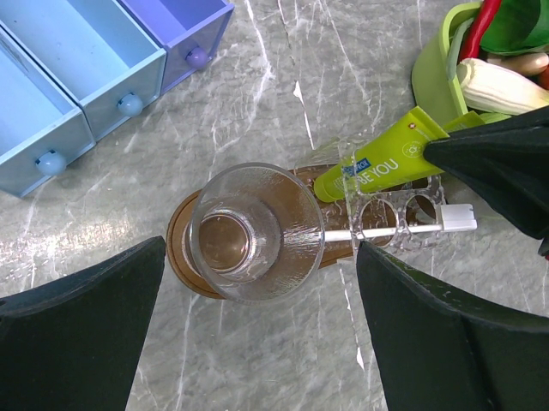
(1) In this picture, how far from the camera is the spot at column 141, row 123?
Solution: about 31.1 cm
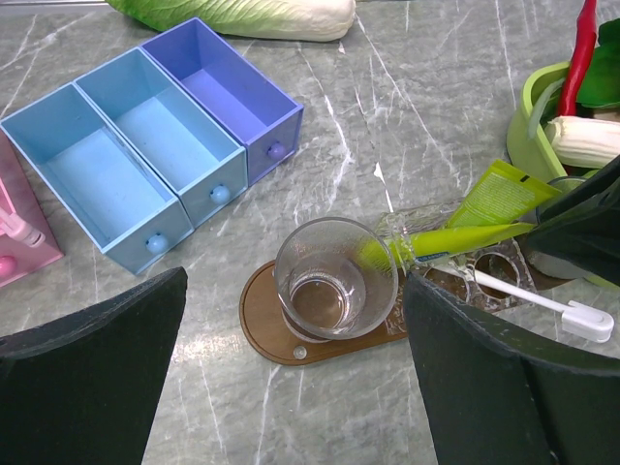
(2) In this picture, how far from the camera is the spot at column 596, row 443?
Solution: about 5.3 cm
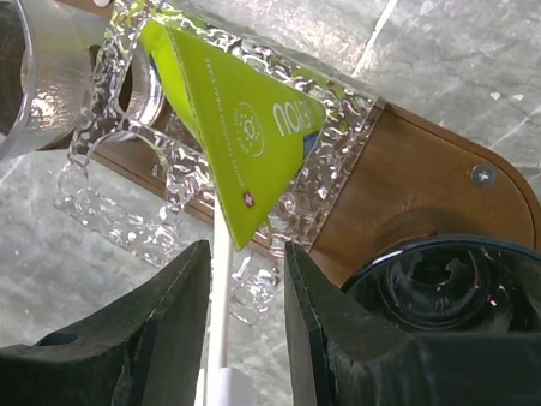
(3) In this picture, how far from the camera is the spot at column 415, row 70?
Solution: about 24.8 cm
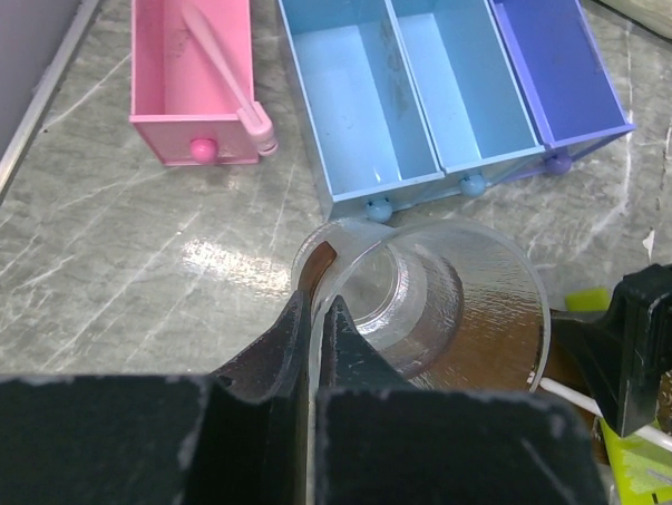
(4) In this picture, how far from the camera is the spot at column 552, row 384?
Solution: about 30.5 cm
